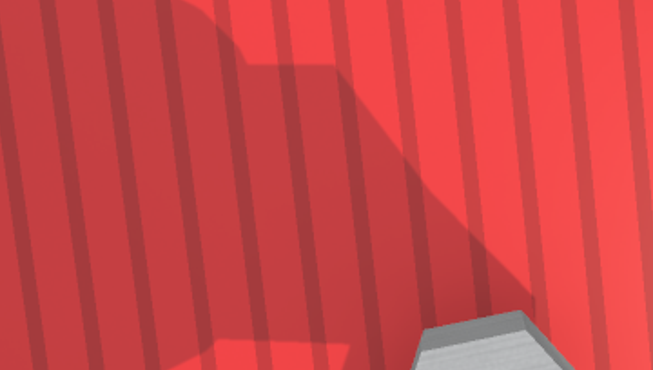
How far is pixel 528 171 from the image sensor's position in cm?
22.3

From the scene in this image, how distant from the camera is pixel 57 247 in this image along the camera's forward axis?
23.4 cm

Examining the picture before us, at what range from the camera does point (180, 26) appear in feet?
0.745

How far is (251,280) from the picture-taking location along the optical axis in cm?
23.1

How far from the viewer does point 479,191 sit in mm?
224
